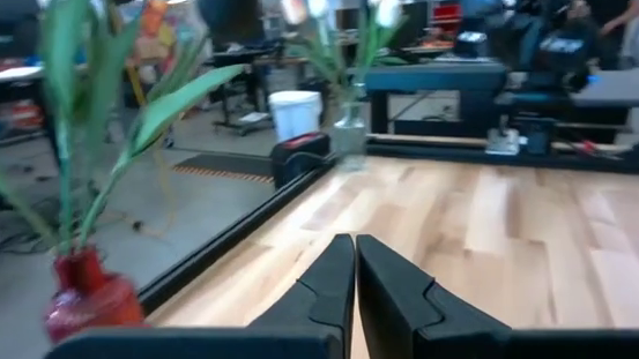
Going straight from the spot at pixel 87,129 to the red vase located at 89,299 covers 11.3 cm.
Going straight from the spot at pixel 525,244 to the spot at pixel 307,95 covers 295.6 cm.
Going straight from the spot at pixel 488,170 to the spot at pixel 151,246 covers 201.6 cm.
Going straight from the spot at pixel 312,227 to the spot at pixel 376,84 covers 72.0 cm.
By my estimate, the red vase located at 89,299 is 24.9 cm from the camera.
